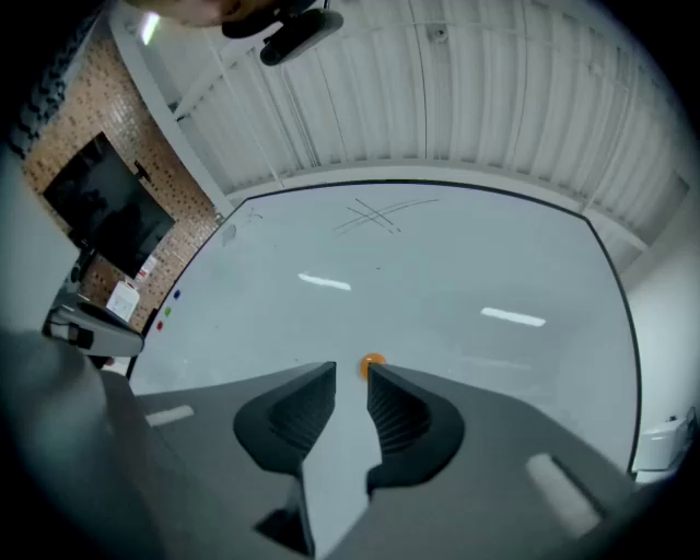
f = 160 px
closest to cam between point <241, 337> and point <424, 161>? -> Closer: point <241, 337>
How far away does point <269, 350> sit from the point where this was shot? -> About 211 mm.
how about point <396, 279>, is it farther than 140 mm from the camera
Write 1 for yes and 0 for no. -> 1
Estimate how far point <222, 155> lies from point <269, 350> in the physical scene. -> approx 2717 mm
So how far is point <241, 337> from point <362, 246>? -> Close to 258 mm.
